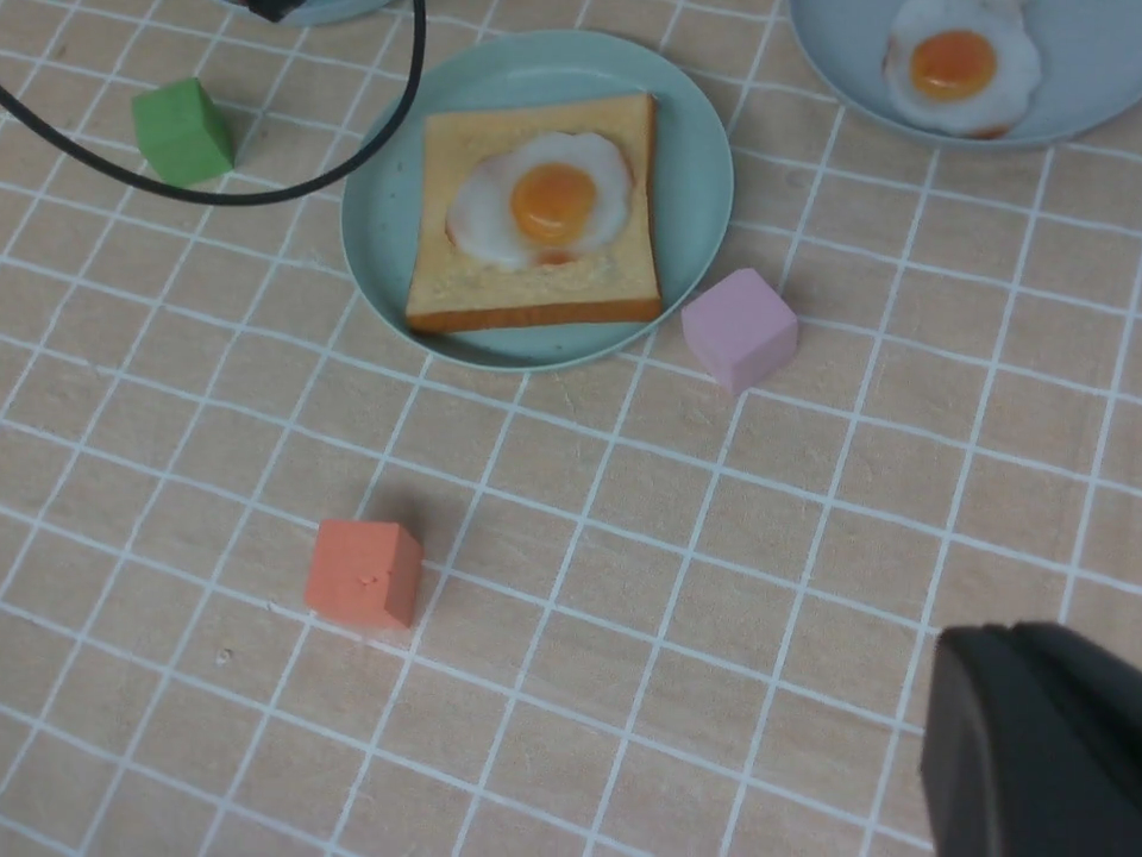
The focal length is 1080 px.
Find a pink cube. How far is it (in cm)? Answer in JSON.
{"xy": [739, 319], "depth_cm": 44.8}
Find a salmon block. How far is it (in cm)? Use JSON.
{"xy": [369, 555], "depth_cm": 43.3}
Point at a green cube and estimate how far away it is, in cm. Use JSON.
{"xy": [179, 123], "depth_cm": 53.0}
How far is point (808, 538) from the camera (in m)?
0.445
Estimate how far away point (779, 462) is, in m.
0.458
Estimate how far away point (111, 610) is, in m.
0.480
